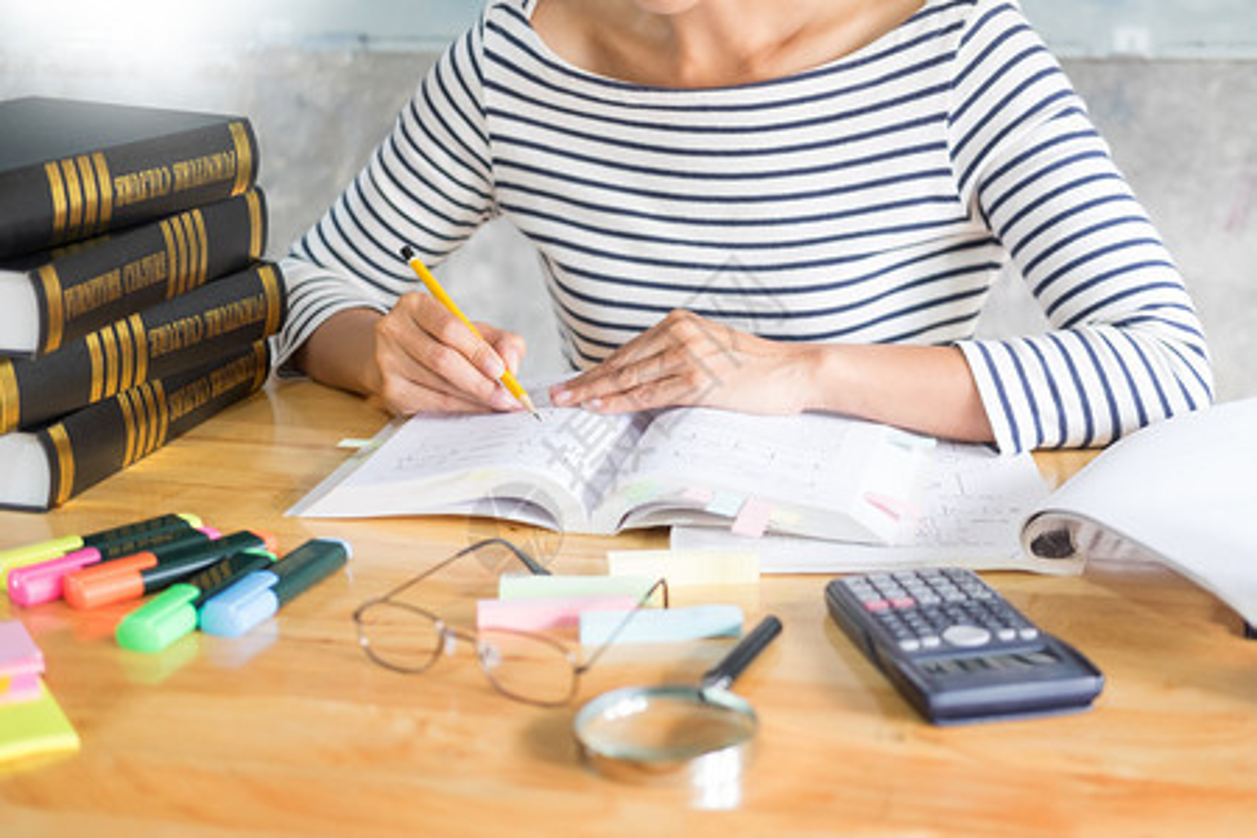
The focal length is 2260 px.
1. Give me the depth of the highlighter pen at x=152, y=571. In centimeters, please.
About 118.6 cm.
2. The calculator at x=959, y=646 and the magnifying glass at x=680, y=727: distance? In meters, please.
About 0.145 m.
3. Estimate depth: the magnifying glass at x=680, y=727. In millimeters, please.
About 1030 mm.
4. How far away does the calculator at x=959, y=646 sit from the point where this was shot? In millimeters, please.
About 1074 mm.
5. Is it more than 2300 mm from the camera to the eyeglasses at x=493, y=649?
No.
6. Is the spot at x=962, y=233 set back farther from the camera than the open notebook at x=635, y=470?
Yes.
